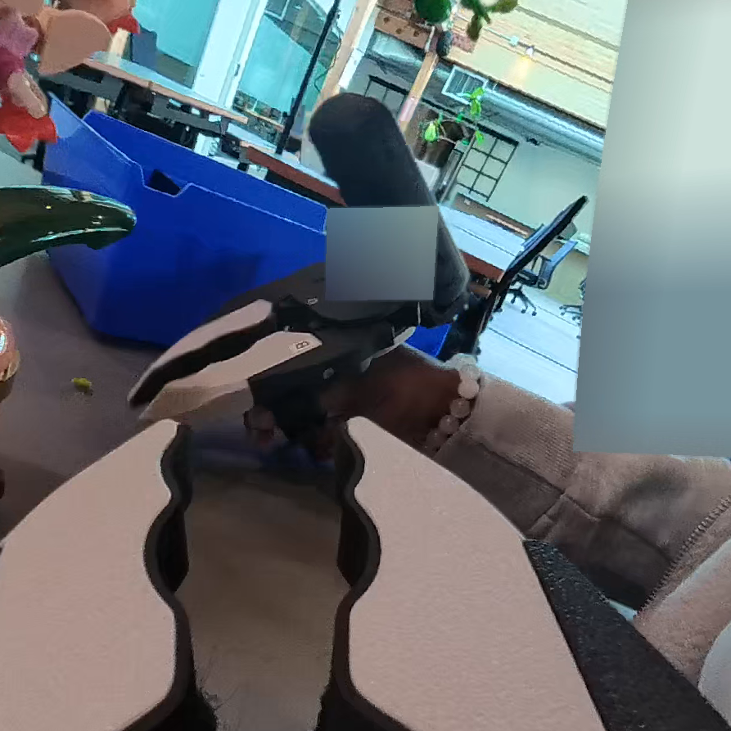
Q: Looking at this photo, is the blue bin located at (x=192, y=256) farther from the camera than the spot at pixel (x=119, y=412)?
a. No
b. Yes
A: b
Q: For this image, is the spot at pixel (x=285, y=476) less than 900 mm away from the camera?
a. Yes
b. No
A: a
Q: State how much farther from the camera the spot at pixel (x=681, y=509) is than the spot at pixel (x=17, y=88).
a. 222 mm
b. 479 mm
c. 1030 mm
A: a
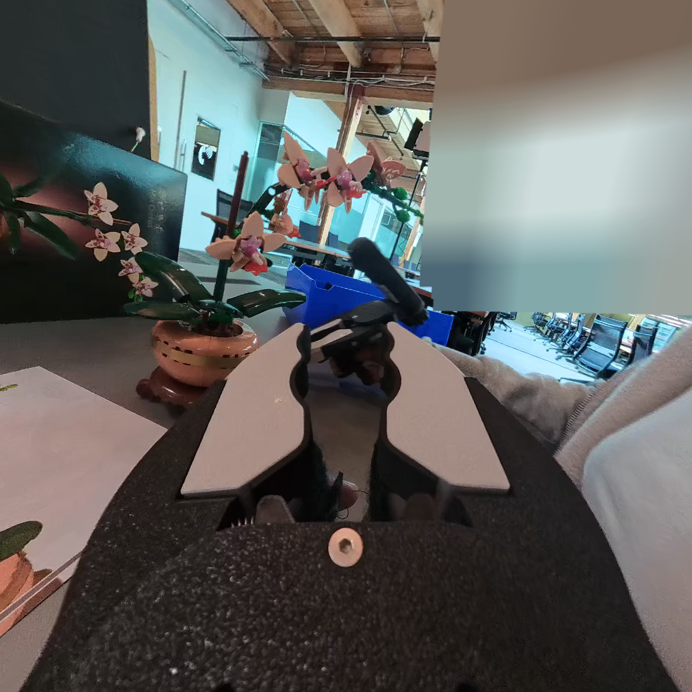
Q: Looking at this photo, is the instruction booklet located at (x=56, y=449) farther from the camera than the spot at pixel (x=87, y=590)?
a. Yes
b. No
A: a
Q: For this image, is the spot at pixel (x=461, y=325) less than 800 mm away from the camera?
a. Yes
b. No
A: b
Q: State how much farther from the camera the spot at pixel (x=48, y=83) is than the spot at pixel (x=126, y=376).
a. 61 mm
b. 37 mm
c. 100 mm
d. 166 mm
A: a
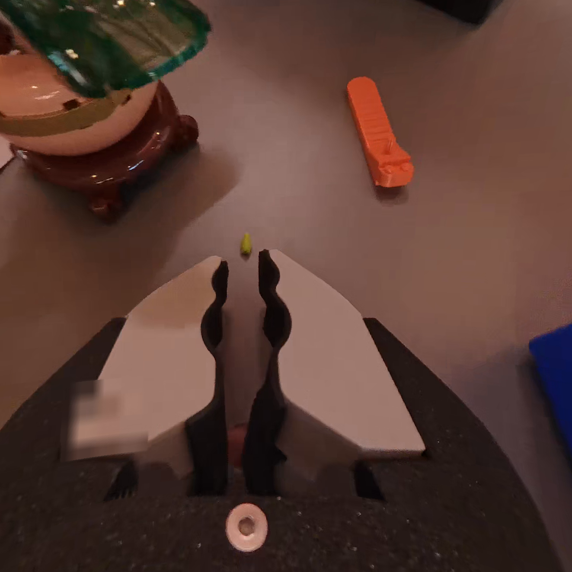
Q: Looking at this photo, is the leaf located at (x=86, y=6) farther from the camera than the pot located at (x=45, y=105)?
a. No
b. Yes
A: a
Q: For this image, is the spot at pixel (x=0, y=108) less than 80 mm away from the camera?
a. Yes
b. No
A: b
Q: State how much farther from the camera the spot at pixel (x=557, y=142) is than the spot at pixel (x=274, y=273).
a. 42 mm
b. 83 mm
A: b
